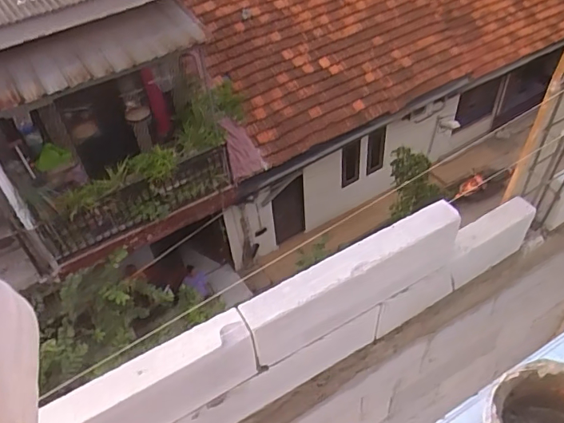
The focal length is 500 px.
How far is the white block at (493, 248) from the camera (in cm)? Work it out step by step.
Edges: (451, 264), (536, 210)
Actual size: about 30.5 cm
Apparent size = sqrt((536 - 451)^2 + (264 - 210)^2) = 101 px
Distance from the camera = focal length * actual size / apparent size = 500 * 30.5 / 101 = 151.0 cm
